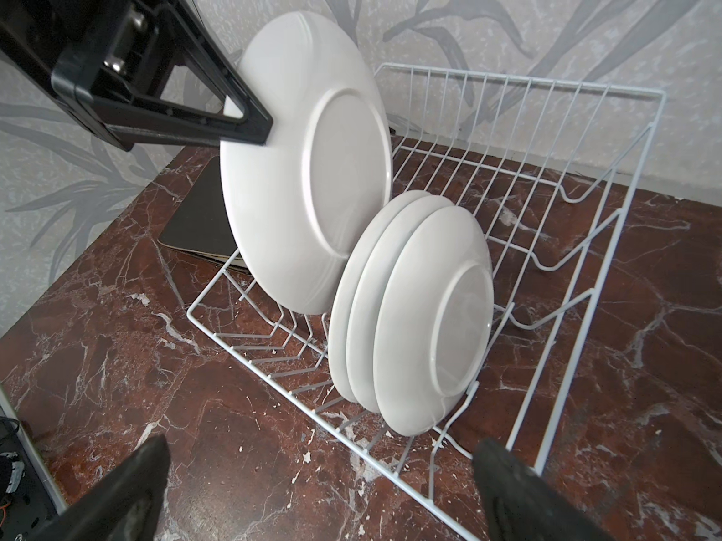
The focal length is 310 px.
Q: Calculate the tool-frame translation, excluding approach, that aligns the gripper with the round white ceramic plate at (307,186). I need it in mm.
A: 3 millimeters to the left, then 46 millimeters up
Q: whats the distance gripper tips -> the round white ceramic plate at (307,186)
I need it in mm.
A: 146 millimeters
